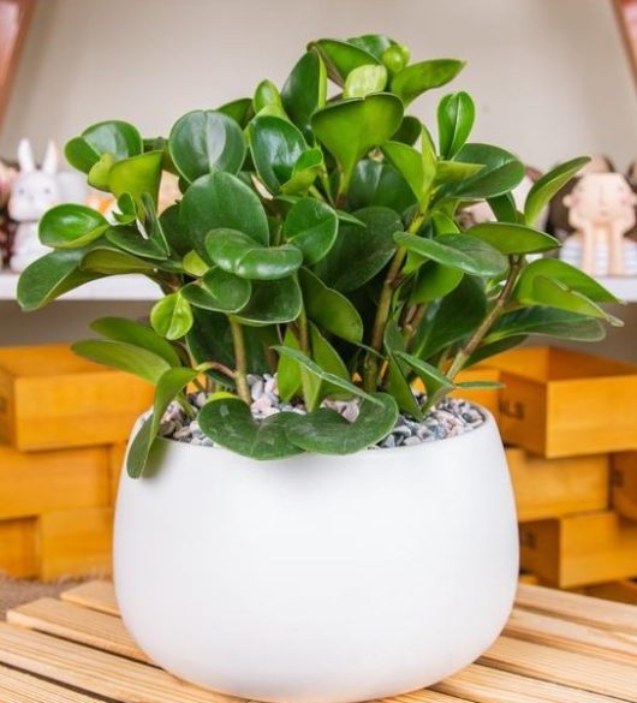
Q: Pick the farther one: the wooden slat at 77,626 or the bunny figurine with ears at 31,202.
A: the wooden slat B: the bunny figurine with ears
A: B
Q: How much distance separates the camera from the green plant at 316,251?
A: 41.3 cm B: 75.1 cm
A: B
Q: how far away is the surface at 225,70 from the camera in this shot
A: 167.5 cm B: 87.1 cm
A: A
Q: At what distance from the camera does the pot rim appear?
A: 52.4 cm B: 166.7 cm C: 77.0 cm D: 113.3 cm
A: C
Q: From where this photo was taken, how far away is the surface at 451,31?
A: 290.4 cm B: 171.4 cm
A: B
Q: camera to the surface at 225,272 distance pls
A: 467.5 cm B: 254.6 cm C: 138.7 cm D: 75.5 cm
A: D
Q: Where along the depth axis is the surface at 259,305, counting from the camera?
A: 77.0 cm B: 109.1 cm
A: A
